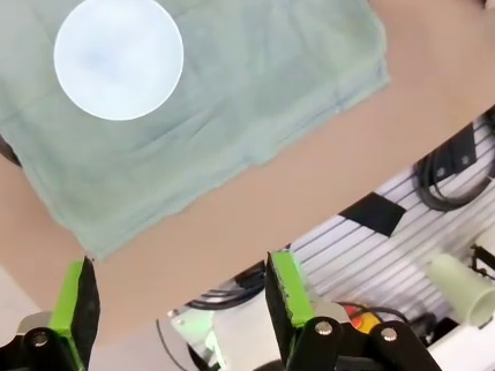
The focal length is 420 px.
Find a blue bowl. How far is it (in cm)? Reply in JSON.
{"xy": [118, 54], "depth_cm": 35.6}
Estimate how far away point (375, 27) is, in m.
0.41
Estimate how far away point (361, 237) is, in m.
0.69
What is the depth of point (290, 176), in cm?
48.0
